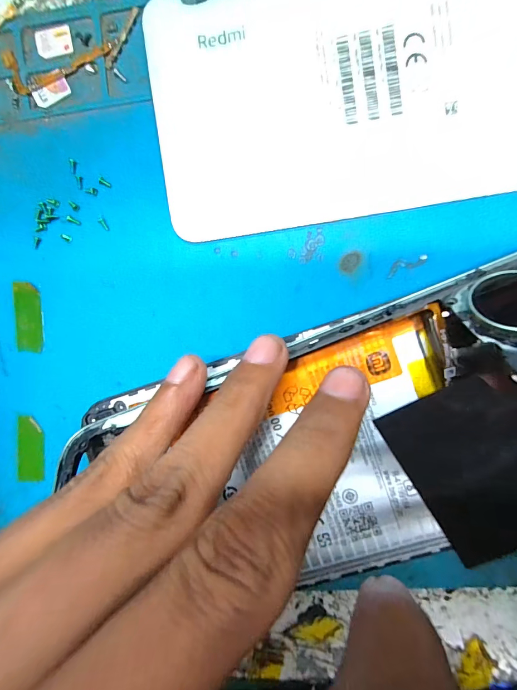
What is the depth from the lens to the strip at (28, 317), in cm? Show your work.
Edges: (26, 282), (30, 352)
Physical span across the view ≈ 2.4 cm
Span in pixels = √((30 − 26)² + (352 − 282)²) = 70 px
Focal length ≈ 340 px
Depth = focal length × physical span ÷ span in pixels = 340 × 2.4 ÷ 70 = 11.7 cm
